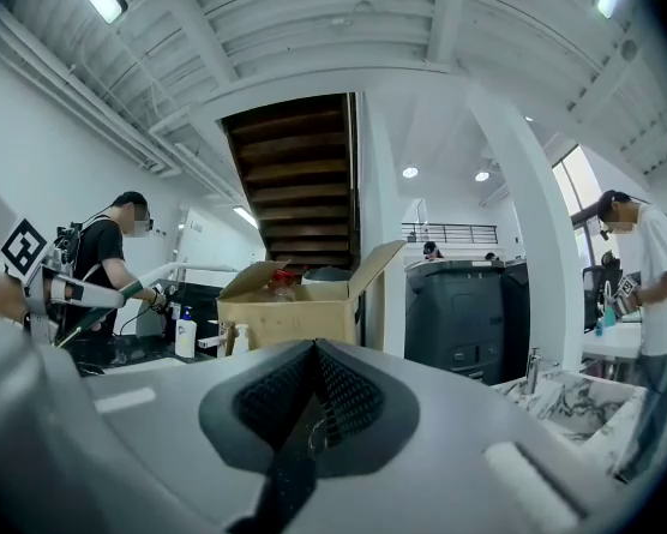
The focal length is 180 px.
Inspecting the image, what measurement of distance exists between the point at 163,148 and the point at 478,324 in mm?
3207

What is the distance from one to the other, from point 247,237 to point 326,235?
2.642 metres

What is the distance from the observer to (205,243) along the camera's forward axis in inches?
105.46

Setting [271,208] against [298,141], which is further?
[271,208]

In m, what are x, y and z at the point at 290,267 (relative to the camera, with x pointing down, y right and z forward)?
(0.003, -0.654, 2.741)

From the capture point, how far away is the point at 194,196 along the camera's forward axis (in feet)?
7.732

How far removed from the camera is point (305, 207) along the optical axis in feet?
6.954

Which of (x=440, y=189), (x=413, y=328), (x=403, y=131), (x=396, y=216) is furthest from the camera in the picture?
(x=440, y=189)

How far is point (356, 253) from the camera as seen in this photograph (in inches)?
102.67

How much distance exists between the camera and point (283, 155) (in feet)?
5.338

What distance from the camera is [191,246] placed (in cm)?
235.5

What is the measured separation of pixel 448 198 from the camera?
568.4cm

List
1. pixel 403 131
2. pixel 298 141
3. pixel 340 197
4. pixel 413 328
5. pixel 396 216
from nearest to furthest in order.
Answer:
pixel 396 216 < pixel 413 328 < pixel 298 141 < pixel 340 197 < pixel 403 131

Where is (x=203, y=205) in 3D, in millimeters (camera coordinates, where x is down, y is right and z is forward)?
(-1035, -2231, 2562)

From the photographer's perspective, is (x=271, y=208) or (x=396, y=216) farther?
(x=271, y=208)

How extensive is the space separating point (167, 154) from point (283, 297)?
2.293 meters

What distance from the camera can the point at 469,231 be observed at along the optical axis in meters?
5.604

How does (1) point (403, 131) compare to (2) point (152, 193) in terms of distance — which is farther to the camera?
(1) point (403, 131)

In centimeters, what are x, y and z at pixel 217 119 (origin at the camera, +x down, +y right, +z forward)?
(-135.0, -104.2, 116.0)

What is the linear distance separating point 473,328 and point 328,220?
183.1 centimetres

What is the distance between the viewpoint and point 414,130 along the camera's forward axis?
3.567 meters

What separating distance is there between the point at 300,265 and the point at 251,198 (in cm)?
121.7

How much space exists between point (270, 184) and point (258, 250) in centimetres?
282.3
